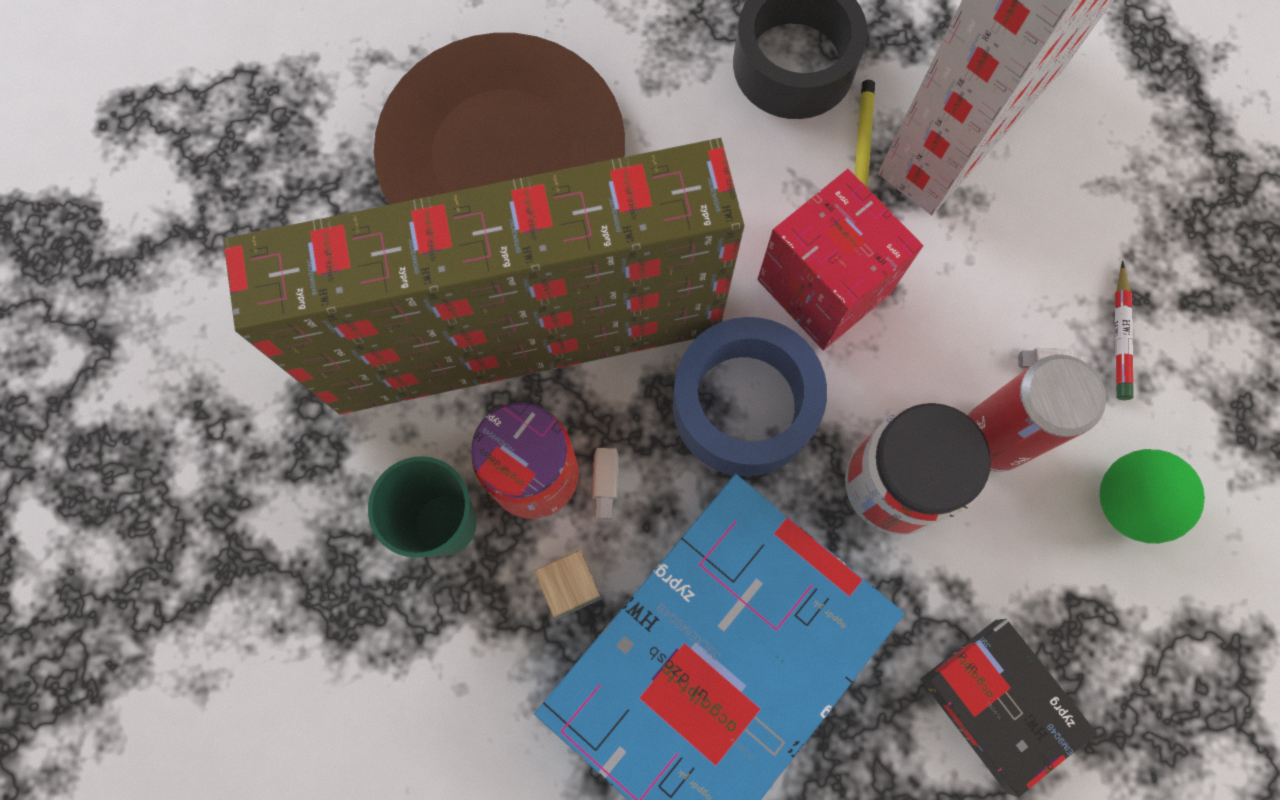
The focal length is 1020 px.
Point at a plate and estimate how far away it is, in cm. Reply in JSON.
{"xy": [493, 117], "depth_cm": 82.9}
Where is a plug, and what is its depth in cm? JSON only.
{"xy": [605, 481], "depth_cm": 74.7}
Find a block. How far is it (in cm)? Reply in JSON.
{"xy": [567, 584], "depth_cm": 70.8}
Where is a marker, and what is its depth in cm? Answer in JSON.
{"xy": [1124, 338], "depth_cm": 77.5}
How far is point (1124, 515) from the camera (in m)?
0.71
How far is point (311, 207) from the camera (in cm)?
81.5
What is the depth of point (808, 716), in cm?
66.6
